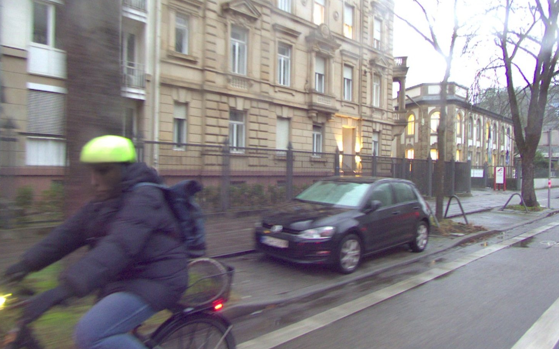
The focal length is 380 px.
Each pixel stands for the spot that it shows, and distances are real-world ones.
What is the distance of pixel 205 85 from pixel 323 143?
917 cm

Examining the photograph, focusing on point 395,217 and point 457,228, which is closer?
point 395,217

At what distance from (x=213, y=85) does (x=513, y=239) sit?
12342mm

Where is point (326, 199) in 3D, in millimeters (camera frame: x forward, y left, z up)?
(6961, -847, -434)

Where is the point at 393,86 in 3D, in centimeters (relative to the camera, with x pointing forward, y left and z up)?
(2816, -822, 613)

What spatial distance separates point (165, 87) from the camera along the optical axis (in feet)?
50.4

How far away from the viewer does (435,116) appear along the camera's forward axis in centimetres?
3743

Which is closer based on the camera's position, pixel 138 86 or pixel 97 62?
pixel 97 62

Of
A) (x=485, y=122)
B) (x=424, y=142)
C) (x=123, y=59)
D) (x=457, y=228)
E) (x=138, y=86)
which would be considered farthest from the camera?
(x=485, y=122)

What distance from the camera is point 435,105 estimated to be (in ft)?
122

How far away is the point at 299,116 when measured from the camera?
21.3 meters

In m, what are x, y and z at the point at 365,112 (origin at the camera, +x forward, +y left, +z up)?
(25.72, -5.72, 3.99)

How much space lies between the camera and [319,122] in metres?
22.9

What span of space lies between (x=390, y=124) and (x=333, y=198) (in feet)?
70.7

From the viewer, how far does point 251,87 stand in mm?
18480

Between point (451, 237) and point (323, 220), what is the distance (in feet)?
15.5

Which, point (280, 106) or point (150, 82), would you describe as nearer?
point (150, 82)

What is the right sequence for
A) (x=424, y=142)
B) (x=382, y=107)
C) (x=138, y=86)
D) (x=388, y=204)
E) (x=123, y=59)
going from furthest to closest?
(x=424, y=142), (x=382, y=107), (x=138, y=86), (x=388, y=204), (x=123, y=59)

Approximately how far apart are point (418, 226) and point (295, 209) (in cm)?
286

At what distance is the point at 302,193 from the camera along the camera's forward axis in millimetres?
7422

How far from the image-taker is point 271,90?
64.7ft

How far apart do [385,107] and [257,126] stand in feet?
40.1

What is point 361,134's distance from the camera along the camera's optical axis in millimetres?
25474
